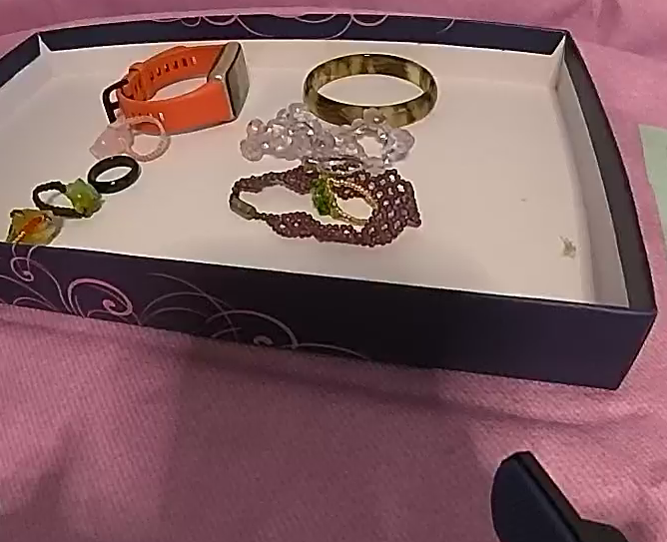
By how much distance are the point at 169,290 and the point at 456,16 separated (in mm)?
265

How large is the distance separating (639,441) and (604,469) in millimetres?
15

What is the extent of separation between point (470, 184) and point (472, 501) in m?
0.127

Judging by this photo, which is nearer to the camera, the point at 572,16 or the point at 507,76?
the point at 507,76

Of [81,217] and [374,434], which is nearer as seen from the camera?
[374,434]

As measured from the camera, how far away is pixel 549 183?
228 millimetres

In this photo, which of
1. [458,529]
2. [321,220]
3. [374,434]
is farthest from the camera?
[321,220]

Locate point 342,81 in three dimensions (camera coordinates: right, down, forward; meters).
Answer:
(0.006, -0.093, 0.292)

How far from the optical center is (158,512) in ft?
0.451

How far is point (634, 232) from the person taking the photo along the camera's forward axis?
0.537ft

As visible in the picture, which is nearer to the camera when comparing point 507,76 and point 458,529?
point 458,529

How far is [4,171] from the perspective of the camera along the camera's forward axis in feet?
0.827

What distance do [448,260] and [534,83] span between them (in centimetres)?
13.8

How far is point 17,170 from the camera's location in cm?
25.2

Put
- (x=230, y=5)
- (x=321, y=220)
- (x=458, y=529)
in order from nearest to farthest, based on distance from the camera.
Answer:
1. (x=458, y=529)
2. (x=321, y=220)
3. (x=230, y=5)

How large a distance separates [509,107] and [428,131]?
4.8 cm

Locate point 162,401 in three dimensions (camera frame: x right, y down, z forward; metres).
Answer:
(-0.047, 0.036, 0.162)

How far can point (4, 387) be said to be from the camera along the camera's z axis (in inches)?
6.51

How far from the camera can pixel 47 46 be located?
320 millimetres

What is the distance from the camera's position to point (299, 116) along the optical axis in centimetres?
26.7

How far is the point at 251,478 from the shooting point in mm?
145

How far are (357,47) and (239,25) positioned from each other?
6.3 cm

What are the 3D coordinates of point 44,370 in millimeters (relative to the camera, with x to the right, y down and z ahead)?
(-88, 30, 170)
